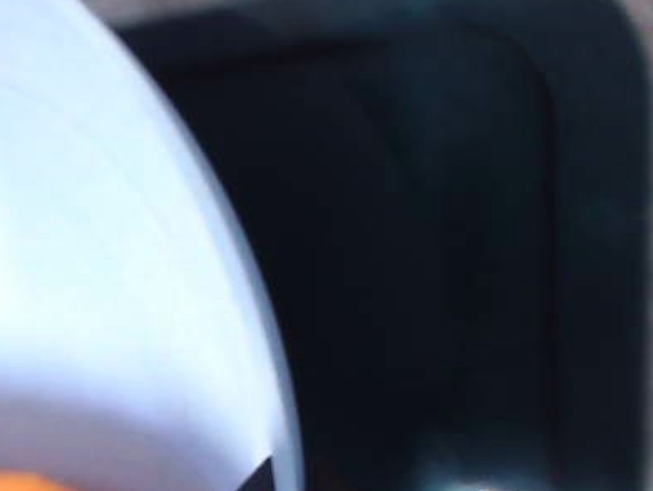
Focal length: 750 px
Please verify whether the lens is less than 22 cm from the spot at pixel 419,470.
Yep.

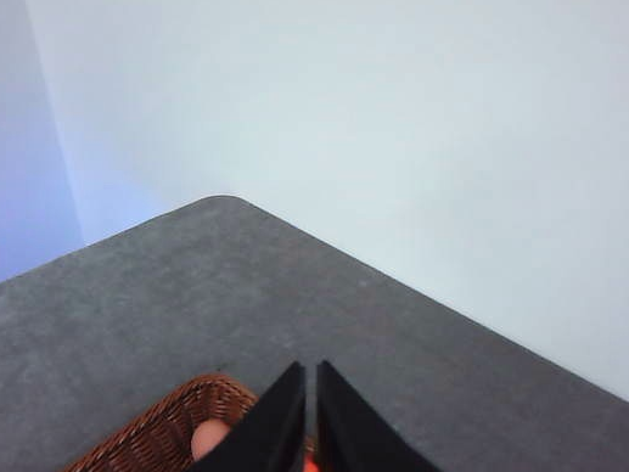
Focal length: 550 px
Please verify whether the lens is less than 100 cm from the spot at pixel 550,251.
Yep.

